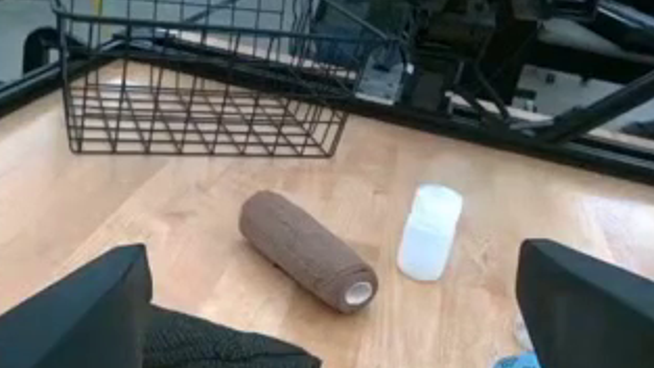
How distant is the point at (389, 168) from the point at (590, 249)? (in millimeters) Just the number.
184
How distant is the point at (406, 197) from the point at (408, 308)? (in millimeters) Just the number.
168
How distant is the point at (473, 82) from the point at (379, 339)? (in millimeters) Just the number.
518
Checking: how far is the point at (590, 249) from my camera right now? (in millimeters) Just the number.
577
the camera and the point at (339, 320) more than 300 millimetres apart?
yes
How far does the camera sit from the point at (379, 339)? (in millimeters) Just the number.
402
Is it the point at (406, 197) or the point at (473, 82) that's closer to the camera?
point at (406, 197)
